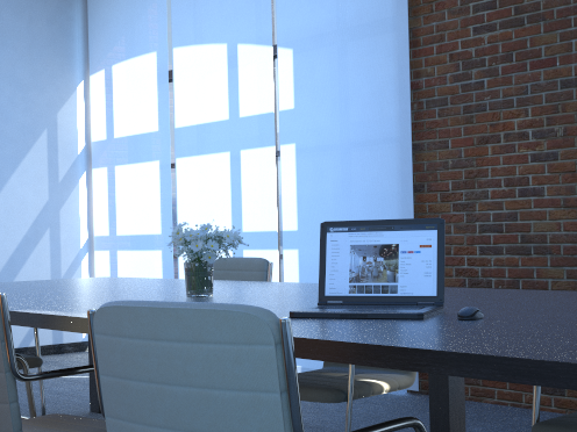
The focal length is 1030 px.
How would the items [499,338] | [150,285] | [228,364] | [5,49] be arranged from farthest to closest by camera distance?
[5,49] → [150,285] → [499,338] → [228,364]

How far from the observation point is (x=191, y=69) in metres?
8.27

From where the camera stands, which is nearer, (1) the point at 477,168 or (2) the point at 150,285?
(2) the point at 150,285

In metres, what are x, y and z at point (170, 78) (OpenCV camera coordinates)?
(-1.07, -1.25, 9.29)

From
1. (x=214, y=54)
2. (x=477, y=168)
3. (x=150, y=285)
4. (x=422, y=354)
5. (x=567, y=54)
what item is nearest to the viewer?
(x=422, y=354)

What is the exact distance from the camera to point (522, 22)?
6131mm

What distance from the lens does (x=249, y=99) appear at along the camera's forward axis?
25.4 feet

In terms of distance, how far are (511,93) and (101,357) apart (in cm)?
440

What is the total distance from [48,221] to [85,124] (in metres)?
0.99

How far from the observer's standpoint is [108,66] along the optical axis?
9.15m

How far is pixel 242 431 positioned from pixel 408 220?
1.32 meters

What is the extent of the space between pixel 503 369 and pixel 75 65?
26.0 ft

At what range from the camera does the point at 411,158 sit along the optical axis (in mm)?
6634

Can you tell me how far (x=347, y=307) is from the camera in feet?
10.3

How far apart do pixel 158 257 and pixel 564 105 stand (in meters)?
3.86

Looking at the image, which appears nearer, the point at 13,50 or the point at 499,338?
the point at 499,338

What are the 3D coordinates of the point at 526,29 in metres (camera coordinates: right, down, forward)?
(1.35, -1.07, 6.11)

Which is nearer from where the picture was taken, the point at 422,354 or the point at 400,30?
the point at 422,354

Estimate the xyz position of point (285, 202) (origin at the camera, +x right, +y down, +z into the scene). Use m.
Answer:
(-0.03, -0.10, 7.48)

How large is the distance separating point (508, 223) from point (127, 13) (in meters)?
4.22

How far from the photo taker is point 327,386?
4.41 m

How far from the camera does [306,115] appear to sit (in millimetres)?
7317

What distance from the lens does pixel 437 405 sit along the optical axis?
423cm
